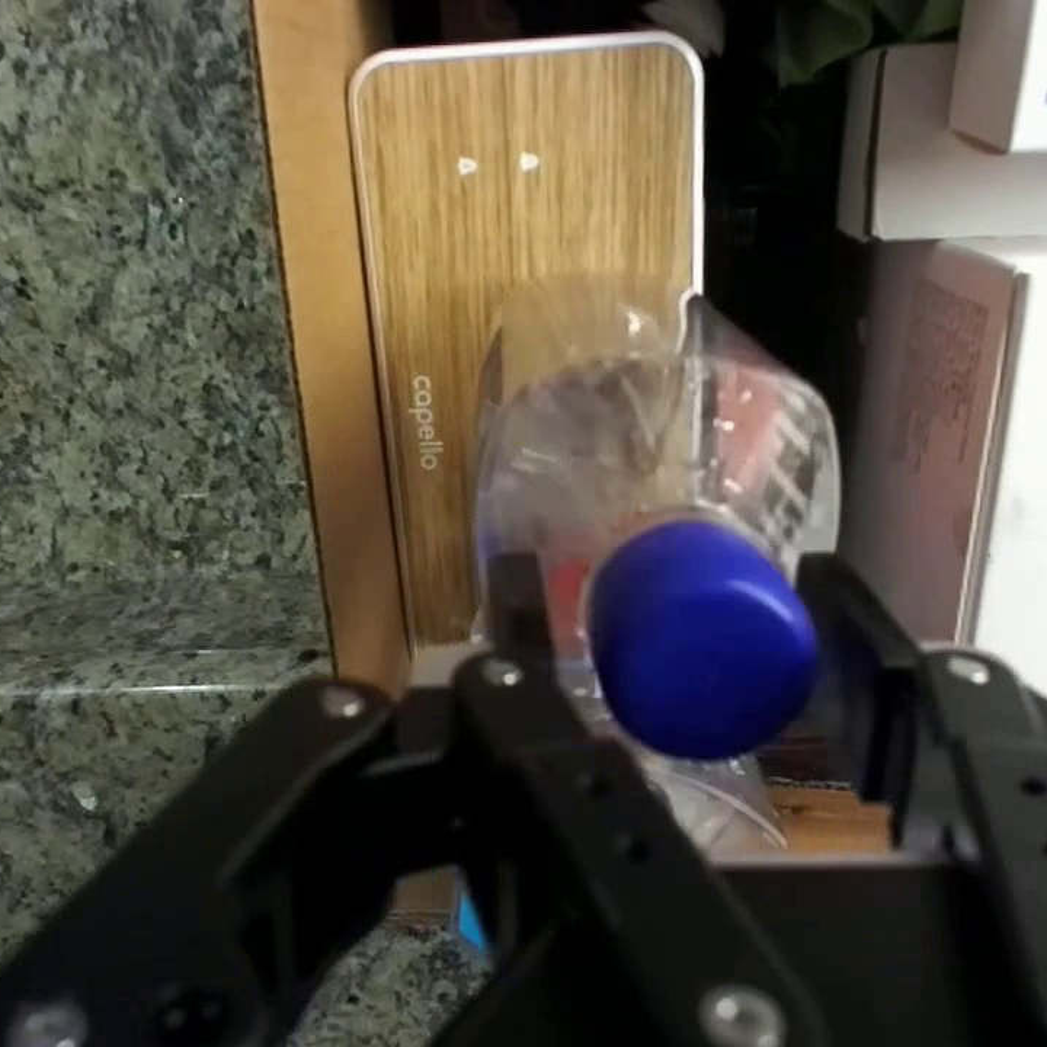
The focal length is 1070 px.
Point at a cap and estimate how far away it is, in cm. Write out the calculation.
Position in the image: (701, 630)
Edges: (603, 688), (794, 592)
Span in pixels = sqrt((794 - 603)**2 + (688 - 592)**2) = 214 px
Actual span ~ 3.0 cm
Depth = focal length * actual span / span in pixels = 1070 * 3.0 / 214 = 15.0 cm
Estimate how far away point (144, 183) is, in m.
0.463
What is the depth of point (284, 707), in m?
0.118
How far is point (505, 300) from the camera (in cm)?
29.2
